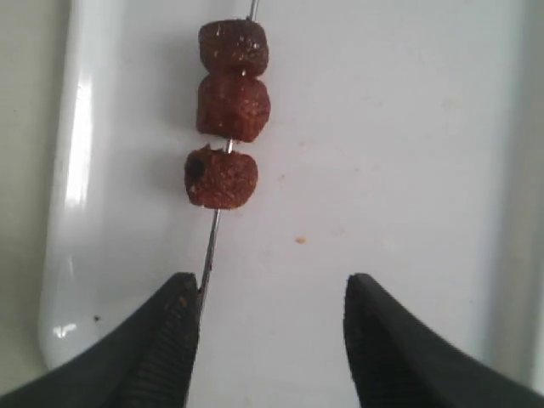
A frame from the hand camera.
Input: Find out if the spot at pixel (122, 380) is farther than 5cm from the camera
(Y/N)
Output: Y
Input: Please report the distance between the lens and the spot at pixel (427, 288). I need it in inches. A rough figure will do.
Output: about 6in
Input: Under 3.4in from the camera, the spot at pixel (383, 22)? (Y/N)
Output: N
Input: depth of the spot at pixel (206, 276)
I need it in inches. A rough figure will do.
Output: about 7in
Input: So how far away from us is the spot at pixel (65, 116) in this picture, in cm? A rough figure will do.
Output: about 18cm
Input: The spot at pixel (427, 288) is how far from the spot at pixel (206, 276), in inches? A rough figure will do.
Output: about 3in
